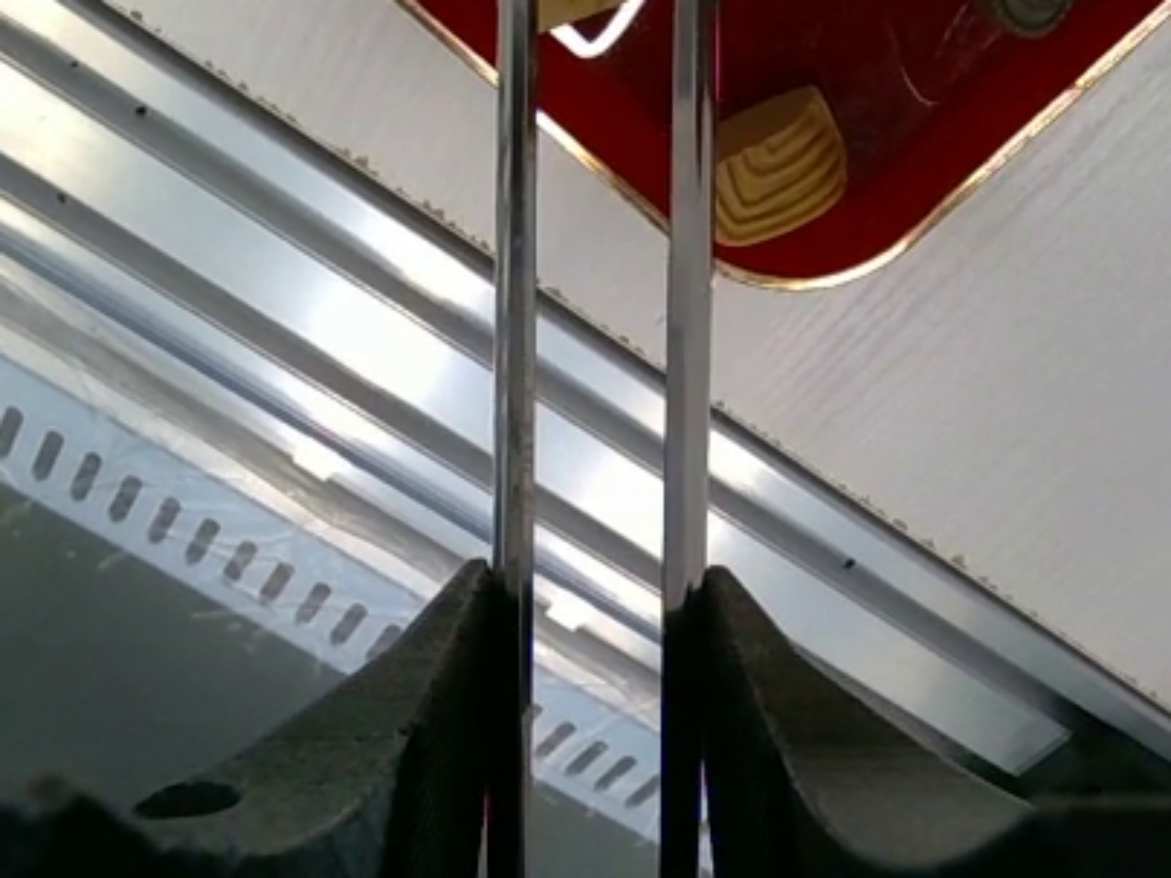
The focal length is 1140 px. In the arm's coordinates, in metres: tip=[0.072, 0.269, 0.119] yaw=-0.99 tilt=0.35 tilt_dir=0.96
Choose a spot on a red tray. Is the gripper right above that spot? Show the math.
Red tray: at (850, 1)
Spot straight below the gripper: (675, 269)
Error right in the image ≈ 0.031 m
Error up in the image ≈ 0.056 m
Image right, in the arm's axes = (cos(yaw), sin(yaw)) = (cos(-0.99), sin(-0.99)) = (0.549, -0.836)
Image up, in the arm's axes = (-sin(yaw), cos(yaw)) = (0.836, 0.549)
Move = error right × image right + error up × image up = 0.031 × (0.549, -0.836) + 0.056 × (0.836, 0.549) = (0.064, 0.005) m
Goal = tip + move = (0.072, 0.269) + (0.064, 0.005) = (0.136, 0.274) m
Distance to move = √(0.064² + 0.005²) = 0.064 m
Lined up (within 0.02 m)? 0.064 ≥ 0.02, so no
